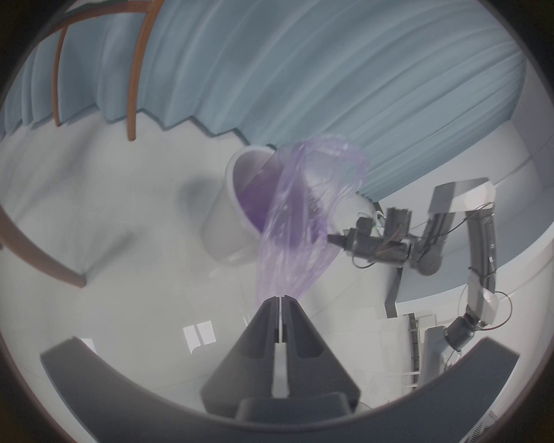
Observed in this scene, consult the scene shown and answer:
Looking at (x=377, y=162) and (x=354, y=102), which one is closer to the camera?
(x=354, y=102)

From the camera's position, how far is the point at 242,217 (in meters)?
0.227

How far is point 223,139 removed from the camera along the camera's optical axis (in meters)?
0.558

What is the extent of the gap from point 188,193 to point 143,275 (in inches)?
9.79

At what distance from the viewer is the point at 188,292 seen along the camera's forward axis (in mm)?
280

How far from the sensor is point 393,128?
24.83 inches

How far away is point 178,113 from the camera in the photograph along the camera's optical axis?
38.7 cm

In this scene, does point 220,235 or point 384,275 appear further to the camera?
point 384,275

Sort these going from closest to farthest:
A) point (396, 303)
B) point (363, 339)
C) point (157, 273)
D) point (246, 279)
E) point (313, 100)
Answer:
1. point (157, 273)
2. point (246, 279)
3. point (313, 100)
4. point (363, 339)
5. point (396, 303)

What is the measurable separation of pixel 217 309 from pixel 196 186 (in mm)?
343

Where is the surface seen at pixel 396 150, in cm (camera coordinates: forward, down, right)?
(84.3, -51.5, 86.2)

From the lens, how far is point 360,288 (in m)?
0.777

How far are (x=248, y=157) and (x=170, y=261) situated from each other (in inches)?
11.18

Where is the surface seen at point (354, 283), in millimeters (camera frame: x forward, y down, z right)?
(746, 343, 431)

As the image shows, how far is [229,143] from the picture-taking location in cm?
57.3

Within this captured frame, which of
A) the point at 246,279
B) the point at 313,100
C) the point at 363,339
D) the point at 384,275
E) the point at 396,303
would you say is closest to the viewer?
the point at 246,279

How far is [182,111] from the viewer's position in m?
0.394

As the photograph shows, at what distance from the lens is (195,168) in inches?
17.09

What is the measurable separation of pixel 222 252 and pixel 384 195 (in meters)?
2.086

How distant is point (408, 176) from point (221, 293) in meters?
1.978

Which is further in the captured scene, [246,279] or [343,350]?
[343,350]

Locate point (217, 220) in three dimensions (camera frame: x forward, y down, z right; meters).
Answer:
(0.280, -0.003, -0.115)

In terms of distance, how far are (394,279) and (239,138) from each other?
1999 millimetres
